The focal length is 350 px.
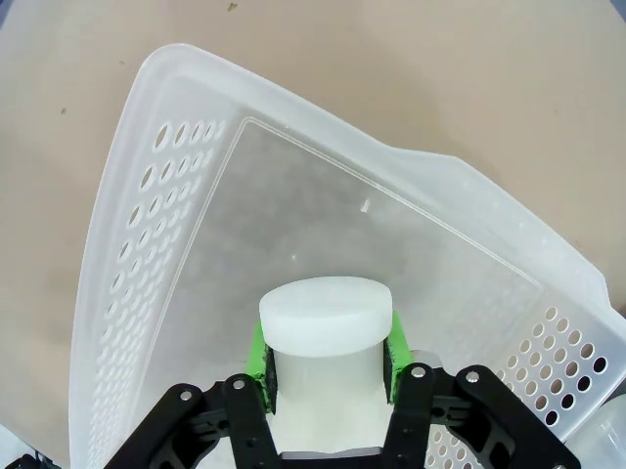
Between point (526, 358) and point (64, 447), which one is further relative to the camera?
point (64, 447)

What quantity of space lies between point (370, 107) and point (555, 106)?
0.309 ft

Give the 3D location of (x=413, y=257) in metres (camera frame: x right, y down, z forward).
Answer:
(0.047, 0.009, 0.161)

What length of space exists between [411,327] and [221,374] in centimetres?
10.7

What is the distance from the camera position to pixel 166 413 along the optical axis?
0.292 feet

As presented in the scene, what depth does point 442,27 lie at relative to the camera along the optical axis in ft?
0.407

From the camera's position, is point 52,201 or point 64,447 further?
point 64,447

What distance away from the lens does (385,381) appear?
12.5 centimetres

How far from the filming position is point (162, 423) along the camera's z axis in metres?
0.085

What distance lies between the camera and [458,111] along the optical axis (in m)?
0.137

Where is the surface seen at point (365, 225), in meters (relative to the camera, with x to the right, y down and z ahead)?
(0.023, -0.006, 0.155)

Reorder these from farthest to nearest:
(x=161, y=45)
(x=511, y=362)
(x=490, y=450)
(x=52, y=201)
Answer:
(x=511, y=362)
(x=52, y=201)
(x=161, y=45)
(x=490, y=450)

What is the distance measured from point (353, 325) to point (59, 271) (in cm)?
16.4

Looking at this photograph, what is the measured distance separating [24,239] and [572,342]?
1.002 ft

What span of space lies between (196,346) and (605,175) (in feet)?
0.807

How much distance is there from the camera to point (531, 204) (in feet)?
0.501

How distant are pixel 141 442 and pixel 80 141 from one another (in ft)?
0.447

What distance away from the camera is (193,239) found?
0.157m

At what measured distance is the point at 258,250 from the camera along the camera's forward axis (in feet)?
0.522

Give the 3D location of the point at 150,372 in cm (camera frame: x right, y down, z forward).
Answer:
(-9.7, 8.0, 18.6)

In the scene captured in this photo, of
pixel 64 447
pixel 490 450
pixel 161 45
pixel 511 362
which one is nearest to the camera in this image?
pixel 490 450

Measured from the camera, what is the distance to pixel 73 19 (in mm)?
117

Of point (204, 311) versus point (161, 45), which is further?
point (204, 311)
